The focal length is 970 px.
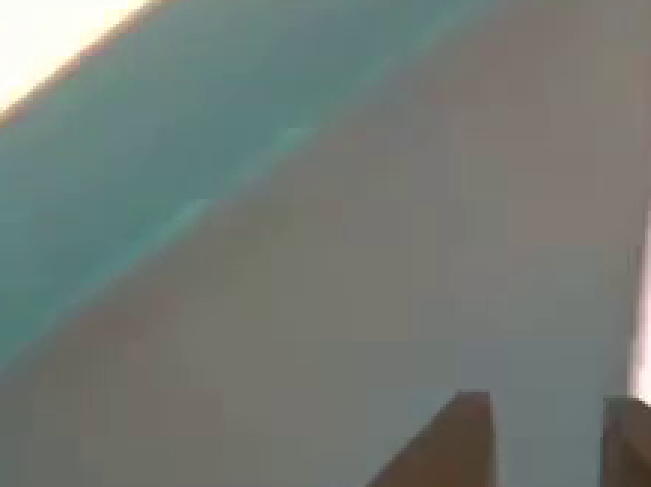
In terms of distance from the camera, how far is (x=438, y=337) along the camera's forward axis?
17.9 cm

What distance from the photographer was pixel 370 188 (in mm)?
183

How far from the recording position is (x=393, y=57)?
0.183m

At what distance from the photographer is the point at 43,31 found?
0.196 m

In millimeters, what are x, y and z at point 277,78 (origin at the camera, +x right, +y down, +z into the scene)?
(-7, -27, 165)

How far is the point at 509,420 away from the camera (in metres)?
0.176

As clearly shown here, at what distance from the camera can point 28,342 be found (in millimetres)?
192

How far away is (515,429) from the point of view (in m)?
0.175

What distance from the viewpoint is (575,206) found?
0.176 metres

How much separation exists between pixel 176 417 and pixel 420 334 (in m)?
0.049

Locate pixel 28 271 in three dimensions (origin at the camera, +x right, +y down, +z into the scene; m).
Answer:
(-0.049, 0.005, 0.169)

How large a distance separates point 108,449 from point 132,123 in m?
0.071

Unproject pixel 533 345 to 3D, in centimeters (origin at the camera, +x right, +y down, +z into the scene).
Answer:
(3.9, 1.9, 17.6)

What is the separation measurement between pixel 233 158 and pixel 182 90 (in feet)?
0.112

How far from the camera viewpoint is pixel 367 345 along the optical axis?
0.181 meters
